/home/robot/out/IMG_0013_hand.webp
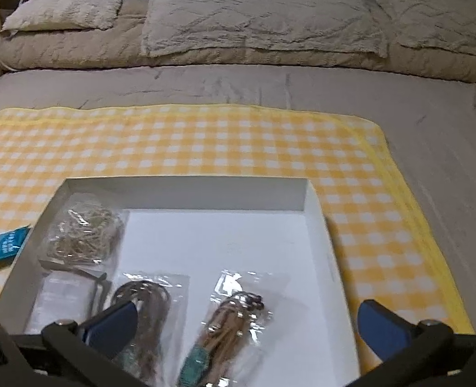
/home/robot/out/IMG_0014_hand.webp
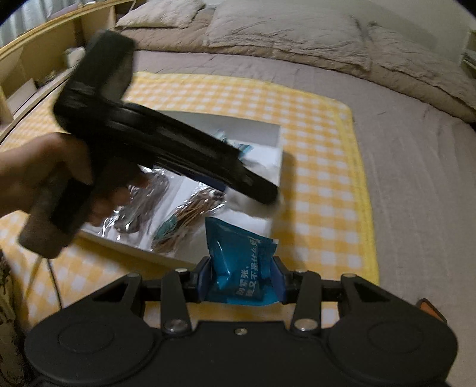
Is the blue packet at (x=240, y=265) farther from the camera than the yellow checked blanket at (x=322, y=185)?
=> No
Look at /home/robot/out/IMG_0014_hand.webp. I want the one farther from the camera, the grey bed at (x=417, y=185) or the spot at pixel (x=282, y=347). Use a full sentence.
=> Between the spot at pixel (x=282, y=347) and the grey bed at (x=417, y=185), the one that lies farther from the camera is the grey bed at (x=417, y=185).
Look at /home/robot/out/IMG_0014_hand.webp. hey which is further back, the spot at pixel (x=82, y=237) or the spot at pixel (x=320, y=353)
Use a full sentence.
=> As for the spot at pixel (x=82, y=237) and the spot at pixel (x=320, y=353), the farther away is the spot at pixel (x=82, y=237).
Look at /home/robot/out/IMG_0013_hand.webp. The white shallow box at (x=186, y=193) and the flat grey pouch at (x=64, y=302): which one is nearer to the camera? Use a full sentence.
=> Comparing the white shallow box at (x=186, y=193) with the flat grey pouch at (x=64, y=302), the nearer to the camera is the flat grey pouch.
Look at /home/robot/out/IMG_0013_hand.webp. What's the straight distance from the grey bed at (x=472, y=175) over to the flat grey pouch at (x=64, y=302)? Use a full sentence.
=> The estimated distance from the flat grey pouch at (x=64, y=302) to the grey bed at (x=472, y=175) is 65.0 cm.
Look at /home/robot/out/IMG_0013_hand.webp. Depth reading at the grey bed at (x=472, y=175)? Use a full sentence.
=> The distance between the lens and the grey bed at (x=472, y=175) is 51.1 cm.
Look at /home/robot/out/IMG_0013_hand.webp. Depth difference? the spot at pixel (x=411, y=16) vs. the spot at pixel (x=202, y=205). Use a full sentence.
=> Taking the spot at pixel (x=202, y=205) as the reference, the spot at pixel (x=411, y=16) is farther away by 45.8 cm.
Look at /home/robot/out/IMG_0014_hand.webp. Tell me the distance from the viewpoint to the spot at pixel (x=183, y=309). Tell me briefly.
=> The depth of the spot at pixel (x=183, y=309) is 6.3 cm.
